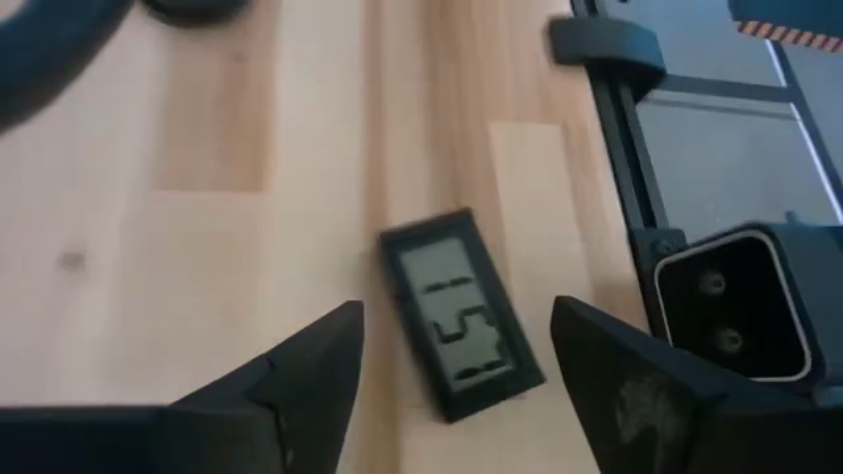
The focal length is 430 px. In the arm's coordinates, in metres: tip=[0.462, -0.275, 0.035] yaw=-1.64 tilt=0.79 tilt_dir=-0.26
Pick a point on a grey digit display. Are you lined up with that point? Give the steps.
Grey digit display: at (460, 315)
Going straight down, the gripper lands at: (440, 336)
Error right in the image ≈ 0.007 m
Error up in the image ≈ 0.006 m
Image right, in the arm's axes = (cos(yaw), sin(yaw)) = (cos(-1.64), sin(-1.64)) = (-0.069, -0.998)
Image up, in the arm's axes = (-sin(yaw), cos(yaw)) = (0.998, -0.069)
Move = error right × image right + error up × image up = 0.007 × (-0.069, -0.998) + 0.006 × (0.998, -0.069) = (0.006, -0.007) m
Goal = tip + move = (0.462, -0.275) + (0.006, -0.007) = (0.468, -0.282) m
Length of the move = √(0.006² + (-0.007)²) = 0.009 m
Lined up (within 0.02 m)? 0.009 < 0.02, so yes
